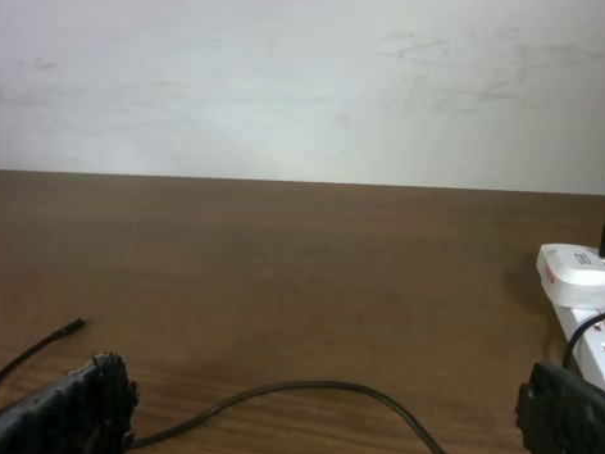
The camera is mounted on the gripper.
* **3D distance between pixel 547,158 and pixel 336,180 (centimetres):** 29.4
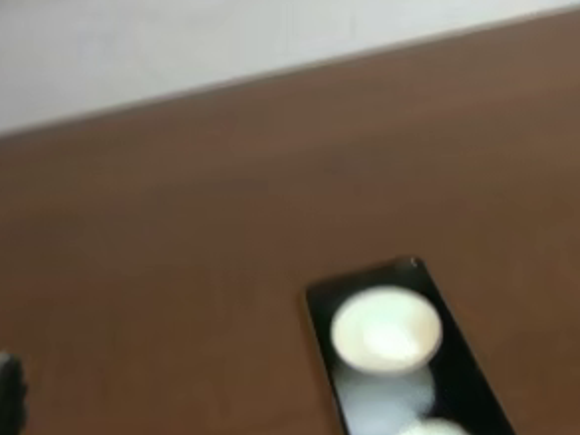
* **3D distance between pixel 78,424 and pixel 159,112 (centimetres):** 32.1
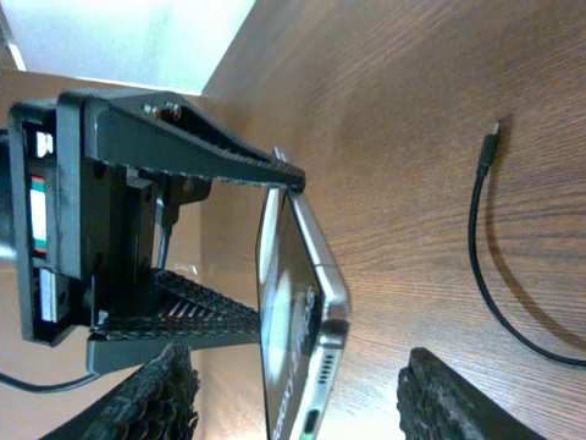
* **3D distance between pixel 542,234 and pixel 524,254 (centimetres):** 1.6
